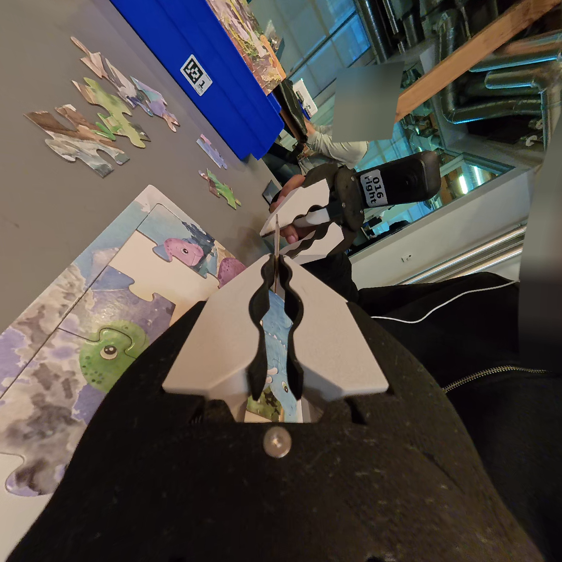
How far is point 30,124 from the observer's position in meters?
0.143

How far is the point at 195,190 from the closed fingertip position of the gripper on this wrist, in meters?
0.170

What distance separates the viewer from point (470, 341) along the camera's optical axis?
294 mm

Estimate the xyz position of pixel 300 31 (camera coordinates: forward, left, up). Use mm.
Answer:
(4821, -392, 5097)

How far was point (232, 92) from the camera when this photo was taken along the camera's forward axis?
14.80 inches

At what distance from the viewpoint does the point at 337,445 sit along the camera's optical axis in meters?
0.049

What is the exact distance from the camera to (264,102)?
38.3 cm

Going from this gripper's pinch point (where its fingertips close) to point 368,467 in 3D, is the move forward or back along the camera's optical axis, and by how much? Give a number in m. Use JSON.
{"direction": "back", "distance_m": 0.106}

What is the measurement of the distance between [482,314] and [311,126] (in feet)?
5.995

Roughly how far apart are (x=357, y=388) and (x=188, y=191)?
0.254 metres

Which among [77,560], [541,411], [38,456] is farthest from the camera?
[541,411]

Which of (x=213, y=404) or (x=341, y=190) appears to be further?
(x=341, y=190)

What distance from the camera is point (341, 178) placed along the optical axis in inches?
10.17

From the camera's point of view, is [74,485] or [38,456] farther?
[38,456]

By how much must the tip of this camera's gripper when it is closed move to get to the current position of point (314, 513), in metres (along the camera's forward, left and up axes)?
(-0.112, -0.006, -0.055)

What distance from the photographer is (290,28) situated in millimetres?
4787

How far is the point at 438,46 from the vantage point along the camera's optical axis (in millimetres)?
3025

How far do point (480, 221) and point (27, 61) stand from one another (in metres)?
3.675

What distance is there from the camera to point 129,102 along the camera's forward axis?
0.789 ft

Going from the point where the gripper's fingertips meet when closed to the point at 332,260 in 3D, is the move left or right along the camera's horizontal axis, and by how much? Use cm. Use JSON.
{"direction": "right", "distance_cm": 8.5}

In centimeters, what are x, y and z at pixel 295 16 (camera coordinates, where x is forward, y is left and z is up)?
(469.4, -28.3, 527.0)

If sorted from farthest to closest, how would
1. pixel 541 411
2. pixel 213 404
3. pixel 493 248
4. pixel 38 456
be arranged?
pixel 493 248
pixel 541 411
pixel 38 456
pixel 213 404

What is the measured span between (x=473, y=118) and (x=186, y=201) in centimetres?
413.3

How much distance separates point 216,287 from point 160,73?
0.345 meters

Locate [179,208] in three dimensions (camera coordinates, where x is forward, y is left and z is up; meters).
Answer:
(0.223, 0.096, 0.068)

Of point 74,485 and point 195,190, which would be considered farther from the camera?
point 195,190

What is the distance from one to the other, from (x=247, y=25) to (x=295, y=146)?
3.828ft
